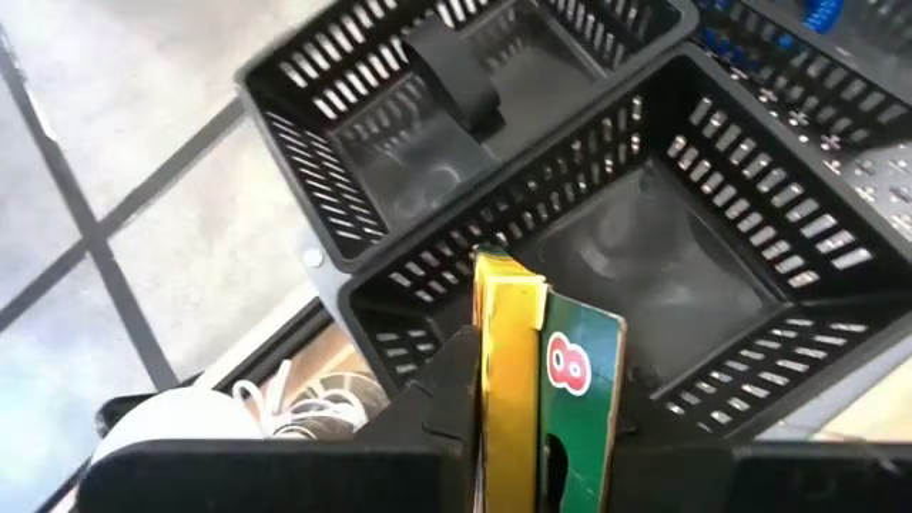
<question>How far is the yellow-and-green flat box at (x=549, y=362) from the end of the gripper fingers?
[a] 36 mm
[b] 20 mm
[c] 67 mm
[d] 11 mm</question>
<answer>[a] 36 mm</answer>
